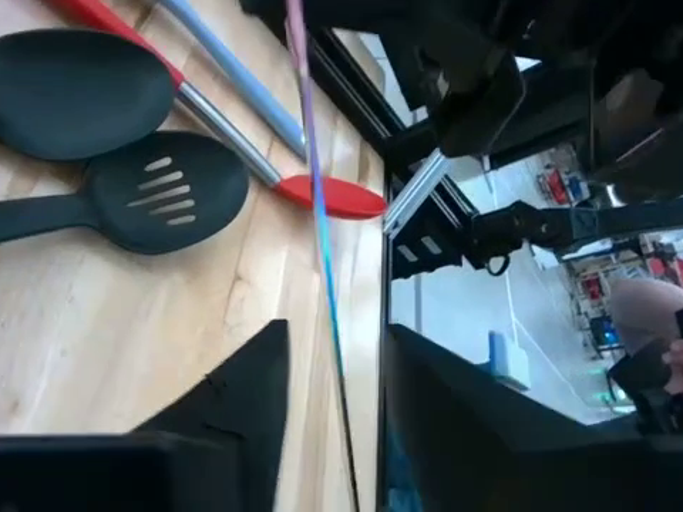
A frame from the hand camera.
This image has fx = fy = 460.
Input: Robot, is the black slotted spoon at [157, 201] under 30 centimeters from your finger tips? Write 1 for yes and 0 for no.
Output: 1
